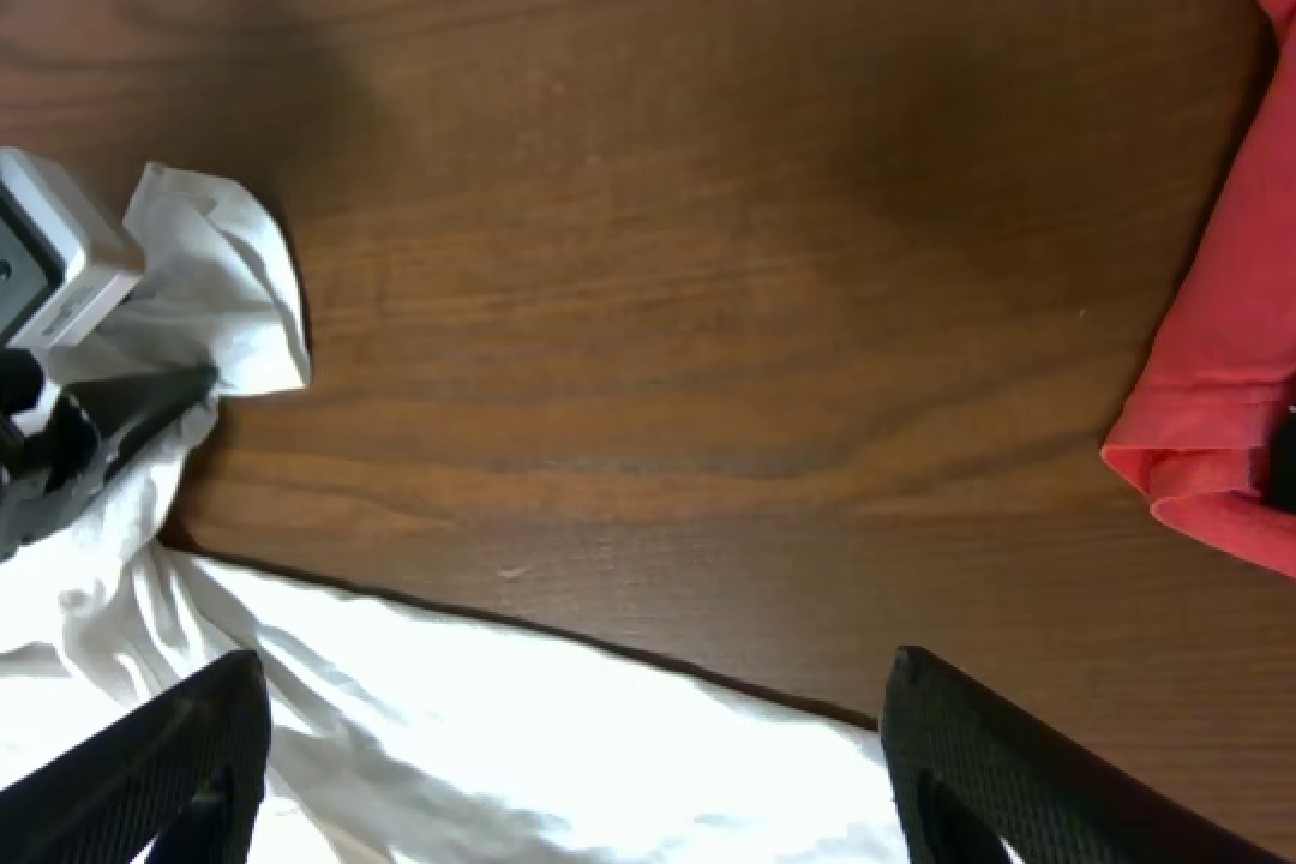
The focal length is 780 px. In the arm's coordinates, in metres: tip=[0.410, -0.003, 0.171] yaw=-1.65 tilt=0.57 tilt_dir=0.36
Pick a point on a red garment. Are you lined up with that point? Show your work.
Red garment: pixel (1258, 313)
Going straight down, the gripper lands at: (712, 575)
Offset right in the picture ≈ 0.154 m
Offset up in the picture ≈ 0.079 m
Picture right, in the arm's axes = (cos(yaw), sin(yaw)) = (cos(-1.65), sin(-1.65)) = (-0.079, -0.997)
Picture up, in the arm's axes = (-sin(yaw), cos(yaw)) = (0.997, -0.079)
Move = offset right · picture right + offset up · picture up = 0.154 · (-0.079, -0.997) + 0.079 · (0.997, -0.079) = (0.067, -0.160) m
Goal = tip + move = (0.410, -0.003) + (0.067, -0.160) = (0.477, -0.163) m
Length of the move = √(0.067² + (-0.160)²) = 0.173 m
Lined up (within 0.02 m)? 0.173 ≥ 0.02, so no
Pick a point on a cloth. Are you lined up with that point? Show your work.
Cloth: pixel (486, 742)
Going straight down, the gripper lands at: (712, 575)
Offset right in the picture ≈ -0.082 m
Offset up in the picture ≈ -0.064 m
Picture right, in the arm's axes = (cos(yaw), sin(yaw)) = (cos(-1.65), sin(-1.65)) = (-0.079, -0.997)
Picture up, in the arm's axes = (-sin(yaw), cos(yaw)) = (0.997, -0.079)
Move = offset right · picture right + offset up · picture up = -0.082 · (-0.079, -0.997) + (-0.064) · (0.997, -0.079) = (-0.057, 0.087) m
Goal = tip + move = (0.410, -0.003) + (-0.057, 0.087) = (0.353, 0.084) m
Length of the move = √((-0.057)² + 0.087²) = 0.104 m
Lined up (within 0.02 m)? 0.104 ≥ 0.02, so no
